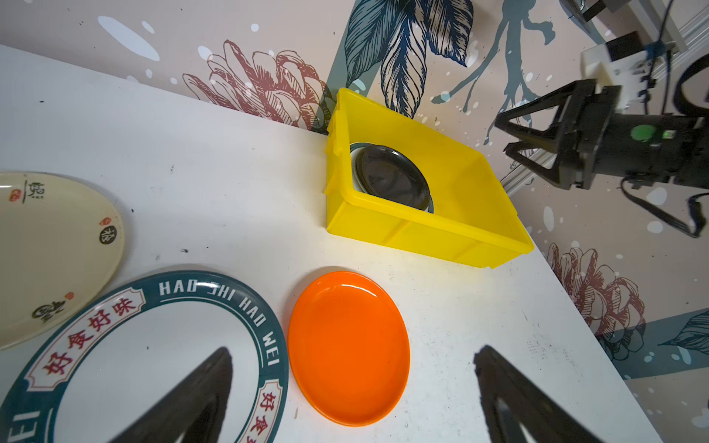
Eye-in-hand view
How far does the camera sit from the orange plate at (349, 338) in centimetres?

30 cm.

For alignment with the green-rimmed lettered plate at (154, 364), is a left correction of the hand required?

Yes.

How deep is the green-rimmed lettered plate at (154, 364) relative to the fingertips, in the gripper's pointing direction in centimetres?

7 cm.

Please report the up or down distance, in the wrist camera image, between the gripper's pointing line and the green-rimmed lettered plate at (154, 364). Answer in centimetres.

Down by 11 cm.

